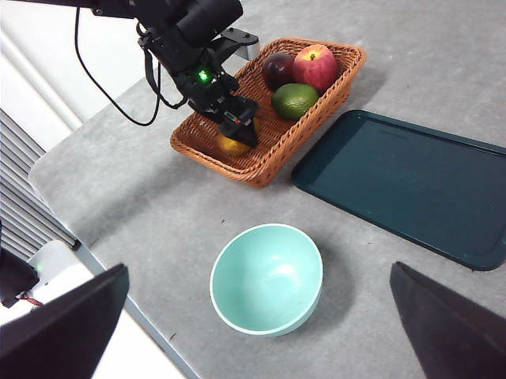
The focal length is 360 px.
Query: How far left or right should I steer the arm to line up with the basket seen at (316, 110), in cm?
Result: right by 7.8 centimeters
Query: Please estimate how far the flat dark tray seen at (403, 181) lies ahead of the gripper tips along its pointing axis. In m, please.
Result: 0.309 meters
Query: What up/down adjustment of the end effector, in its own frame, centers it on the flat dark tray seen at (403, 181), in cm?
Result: down by 8.0 centimeters
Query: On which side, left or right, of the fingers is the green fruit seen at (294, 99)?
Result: right
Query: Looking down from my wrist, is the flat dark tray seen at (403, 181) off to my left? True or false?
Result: false
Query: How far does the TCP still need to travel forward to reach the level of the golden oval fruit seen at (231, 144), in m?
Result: 0.417 meters
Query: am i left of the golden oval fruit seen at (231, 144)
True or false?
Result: false
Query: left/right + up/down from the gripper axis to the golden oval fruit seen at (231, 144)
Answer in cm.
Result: left by 4.2 centimeters / down by 5.9 centimeters
